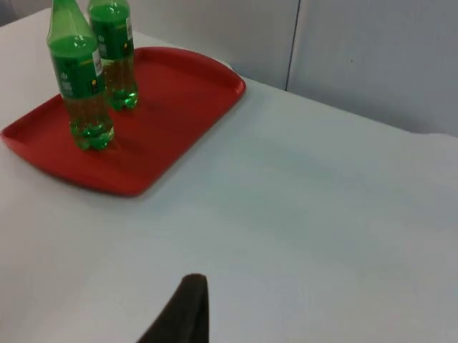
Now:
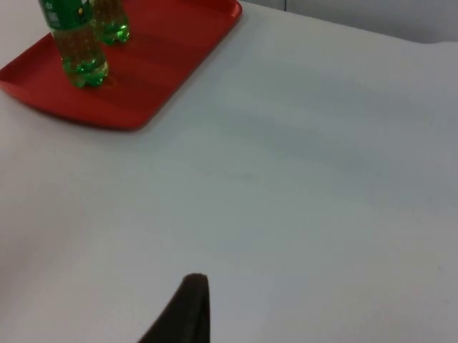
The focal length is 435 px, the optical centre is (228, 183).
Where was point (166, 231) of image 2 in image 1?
[155, 306]
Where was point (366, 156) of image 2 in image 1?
[358, 242]
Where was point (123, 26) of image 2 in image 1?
[132, 94]
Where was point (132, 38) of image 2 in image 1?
[139, 105]
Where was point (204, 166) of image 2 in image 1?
[198, 240]
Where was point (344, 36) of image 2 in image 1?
[341, 120]
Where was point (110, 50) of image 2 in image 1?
[117, 115]
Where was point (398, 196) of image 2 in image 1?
[388, 286]
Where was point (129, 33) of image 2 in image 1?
[137, 100]
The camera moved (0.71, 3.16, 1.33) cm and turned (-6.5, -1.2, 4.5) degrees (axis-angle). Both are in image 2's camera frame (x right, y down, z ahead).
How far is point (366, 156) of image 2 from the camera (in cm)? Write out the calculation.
Same point in image 1: (358, 242)
Lens distortion: small
Without the rotation = (358, 242) rotated by (6.5, 1.2, -4.5) degrees = (369, 182)
Disparity in y = 182 − 156 = 26 px
Pixels from centre = 182 − 183 = -1 px
Depth = (focal length × move down − pixels from centre × move ahead) / disparity = (435 × 3.16 − (-1) × 1.33) / 26 = (1374.6 − (-1.33)) / 26 = 1375.93 / 26 = 52.9 cm
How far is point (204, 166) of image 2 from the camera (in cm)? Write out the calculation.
Same point in image 1: (198, 240)
Lens distortion: small
Without the rotation = (198, 240) rotated by (6.5, 1.2, -4.5) degrees = (210, 192)
Disparity in y = 192 − 166 = 26 px
Pixels from centre = 192 − 183 = 9 px
Depth = (focal length × move down − pixels from centre × move ahead) / disparity = (435 × 3.16 − 9 × 1.33) / 26 = (1374.6 − 11.97) / 26 = 1362.63 / 26 = 52.4 cm
